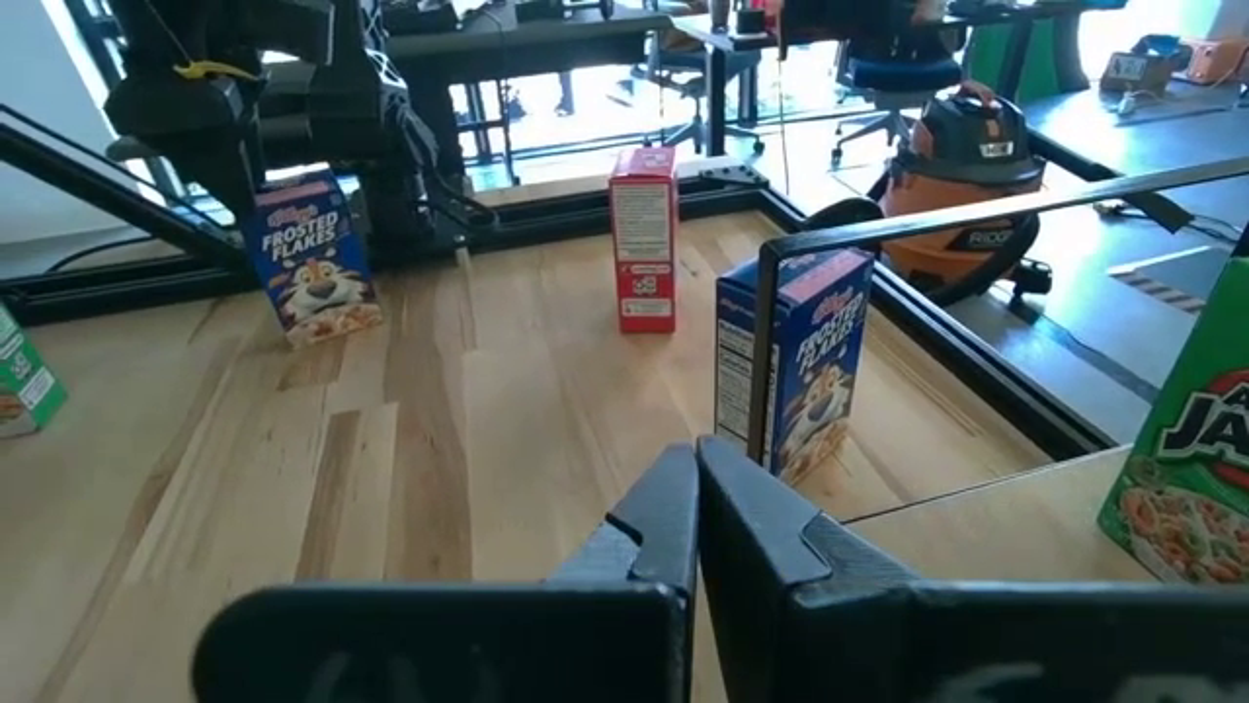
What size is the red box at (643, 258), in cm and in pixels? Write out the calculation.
Actual span ≈ 13.1 cm
Opposite edges: (643, 149), (643, 330)
Span in the image = 330 - 149 = 181 px
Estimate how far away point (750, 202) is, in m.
0.68
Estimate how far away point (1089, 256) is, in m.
2.36
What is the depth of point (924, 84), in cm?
295.9
